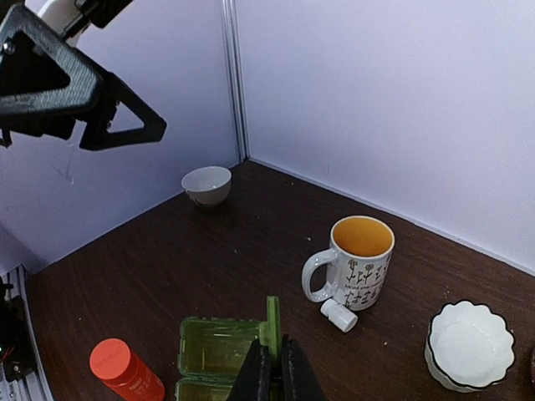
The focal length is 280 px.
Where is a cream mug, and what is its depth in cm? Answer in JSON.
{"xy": [349, 276], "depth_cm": 34.9}
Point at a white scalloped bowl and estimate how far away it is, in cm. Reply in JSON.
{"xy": [469, 344], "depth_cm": 29.8}
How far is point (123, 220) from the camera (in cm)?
67.6
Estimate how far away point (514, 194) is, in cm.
39.6
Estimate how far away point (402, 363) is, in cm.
30.9
